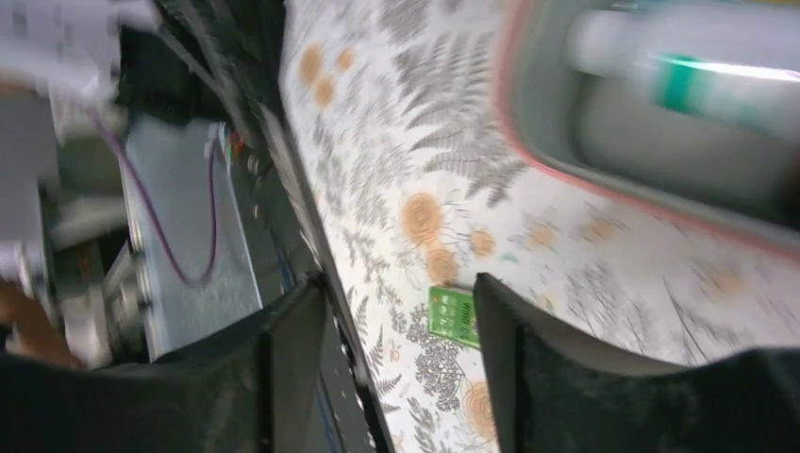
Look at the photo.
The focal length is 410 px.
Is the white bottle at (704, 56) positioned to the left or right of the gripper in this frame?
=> Right, I think.
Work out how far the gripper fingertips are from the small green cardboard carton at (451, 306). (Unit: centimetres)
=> 14.1 centimeters away.
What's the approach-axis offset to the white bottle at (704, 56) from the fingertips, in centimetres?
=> The white bottle at (704, 56): 7.2 centimeters.
